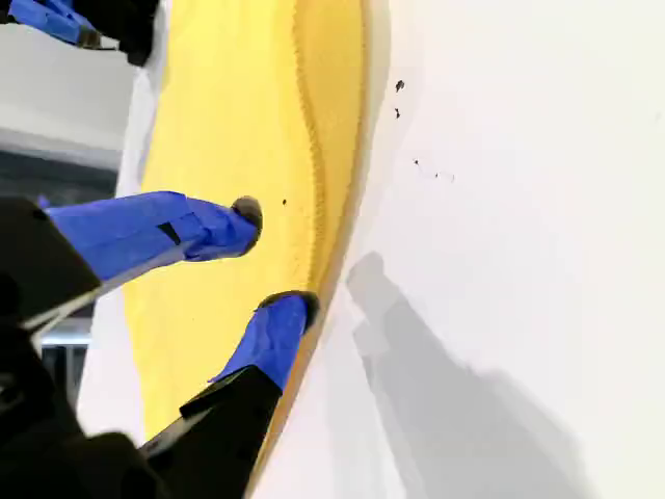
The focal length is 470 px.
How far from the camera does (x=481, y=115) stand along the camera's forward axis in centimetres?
11.4

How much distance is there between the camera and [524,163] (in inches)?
4.04

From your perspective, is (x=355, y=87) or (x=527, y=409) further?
(x=355, y=87)

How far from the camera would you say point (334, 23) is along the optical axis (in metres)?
0.160

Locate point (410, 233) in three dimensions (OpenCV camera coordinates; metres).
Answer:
(0.021, -0.004, 0.131)

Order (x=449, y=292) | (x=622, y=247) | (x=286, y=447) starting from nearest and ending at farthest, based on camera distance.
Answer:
(x=622, y=247)
(x=449, y=292)
(x=286, y=447)

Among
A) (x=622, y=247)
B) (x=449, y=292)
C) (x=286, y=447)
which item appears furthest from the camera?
(x=286, y=447)

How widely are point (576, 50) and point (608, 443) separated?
0.249 feet

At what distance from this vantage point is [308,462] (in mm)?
172

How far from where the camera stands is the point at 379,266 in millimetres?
142

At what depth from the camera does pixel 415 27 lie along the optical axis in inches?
5.37

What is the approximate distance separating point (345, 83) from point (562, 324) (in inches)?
4.04

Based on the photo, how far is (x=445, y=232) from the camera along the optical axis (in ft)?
0.395

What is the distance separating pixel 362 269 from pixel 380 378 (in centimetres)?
3.4

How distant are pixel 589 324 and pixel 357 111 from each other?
0.096 m

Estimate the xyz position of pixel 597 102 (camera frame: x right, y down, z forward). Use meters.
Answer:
(0.050, -0.028, 0.090)

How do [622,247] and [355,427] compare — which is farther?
[355,427]

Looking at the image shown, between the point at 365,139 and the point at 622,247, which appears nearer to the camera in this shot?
the point at 622,247

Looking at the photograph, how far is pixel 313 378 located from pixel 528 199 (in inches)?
4.07

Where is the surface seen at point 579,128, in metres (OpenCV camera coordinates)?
(0.048, -0.024, 0.093)

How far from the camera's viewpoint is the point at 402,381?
0.132m

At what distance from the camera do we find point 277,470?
18.8 cm
